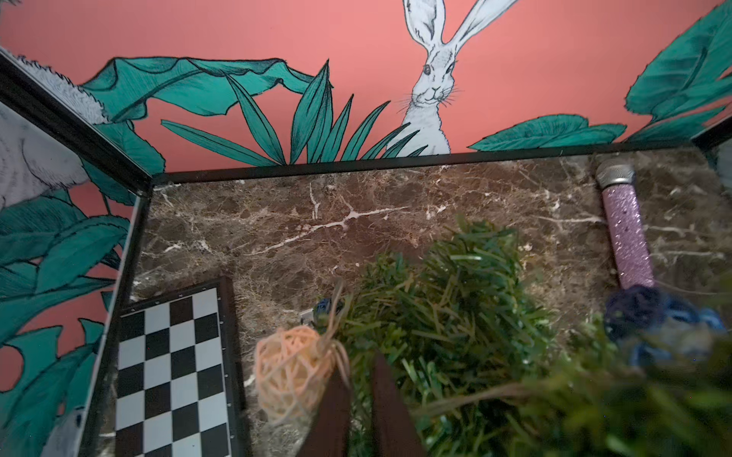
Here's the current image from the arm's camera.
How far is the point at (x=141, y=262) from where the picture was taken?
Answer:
16.2 inches
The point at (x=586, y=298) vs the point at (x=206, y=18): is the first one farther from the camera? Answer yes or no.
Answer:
Yes
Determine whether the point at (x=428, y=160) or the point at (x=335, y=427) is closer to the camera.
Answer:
The point at (x=335, y=427)
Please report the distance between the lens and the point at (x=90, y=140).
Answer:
15.2 inches
